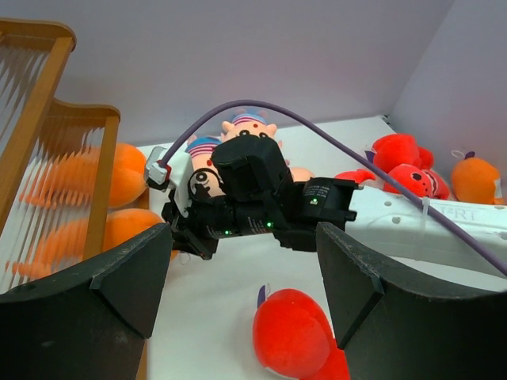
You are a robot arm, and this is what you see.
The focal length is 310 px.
fingertip-to-red toy at pixel <295, 344> distance: 315 mm
